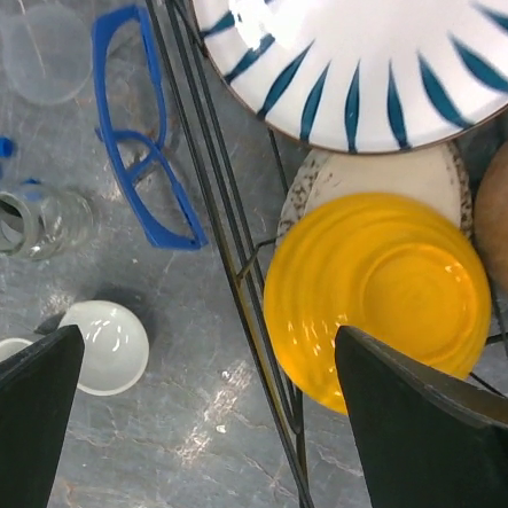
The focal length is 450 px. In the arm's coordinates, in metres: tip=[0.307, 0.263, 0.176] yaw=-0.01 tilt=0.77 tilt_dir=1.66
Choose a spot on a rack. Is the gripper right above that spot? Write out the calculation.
Rack: pixel (240, 249)
Spot straight below the gripper: (231, 280)
Error right in the picture: about 0.006 m
Error up in the picture: about 0.022 m
Picture right, in the arm's axes = (cos(yaw), sin(yaw)) = (cos(-0.01), sin(-0.01)) = (1.000, -0.010)
Picture up, in the arm's axes = (-sin(yaw), cos(yaw)) = (0.010, 1.000)
Move = error right * picture right + error up * picture up = 0.006 * (1.000, -0.010) + 0.022 * (0.010, 1.000) = (0.006, 0.022) m
New position = tip + move = (0.307, 0.263) + (0.006, 0.022) = (0.313, 0.285) m
Distance to move = sqrt(0.006^2 + 0.022^2) = 0.023 m
Lined up (within 0.02 m)? 0.023 >= 0.02, so no
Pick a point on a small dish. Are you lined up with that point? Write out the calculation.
Small dish: pixel (115, 336)
Spot straight below the gripper: (231, 280)
Error right in the picture: about -0.079 m
Error up in the picture: about -0.037 m
Picture right, in the arm's axes = (cos(yaw), sin(yaw)) = (cos(-0.01), sin(-0.01)) = (1.000, -0.010)
Picture up, in the arm's axes = (-sin(yaw), cos(yaw)) = (0.010, 1.000)
Move = error right * picture right + error up * picture up = -0.079 * (1.000, -0.010) + (-0.037) * (0.010, 1.000) = (-0.079, -0.036) m
New position = tip + move = (0.307, 0.263) + (-0.079, -0.036) = (0.228, 0.227) m
Distance to move = sqrt((-0.079)^2 + (-0.036)^2) = 0.087 m
Lined up (within 0.02 m)? 0.087 >= 0.02, so no
